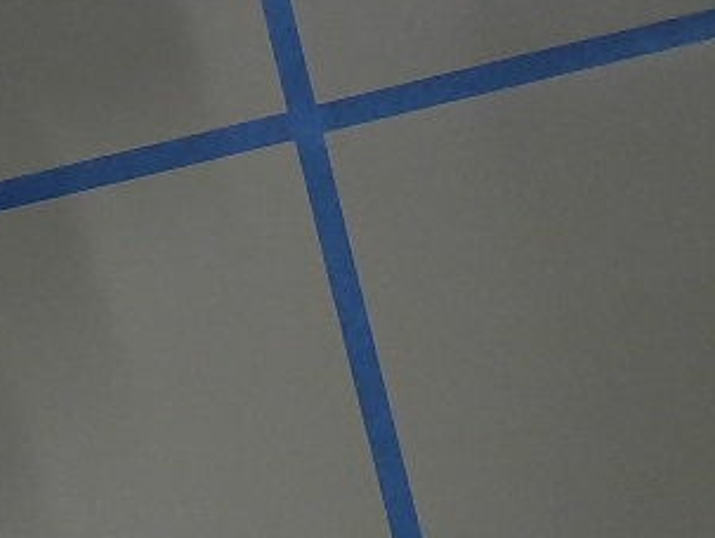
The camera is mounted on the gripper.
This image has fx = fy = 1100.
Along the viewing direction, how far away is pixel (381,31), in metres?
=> About 0.398 m.
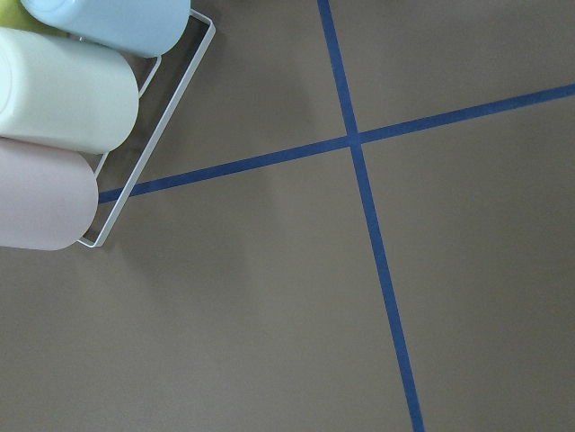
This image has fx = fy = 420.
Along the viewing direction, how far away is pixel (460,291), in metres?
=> About 0.379 m.
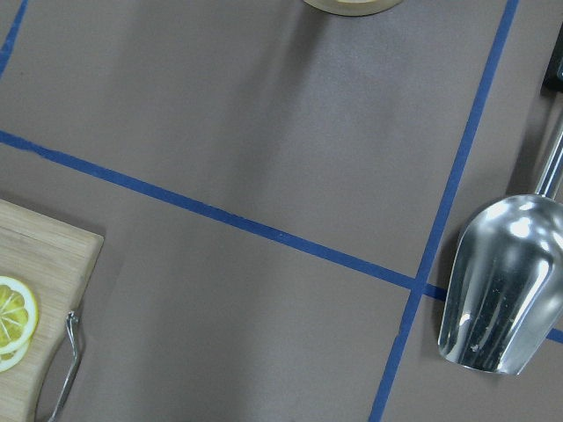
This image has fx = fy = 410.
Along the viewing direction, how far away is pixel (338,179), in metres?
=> About 0.345 m.
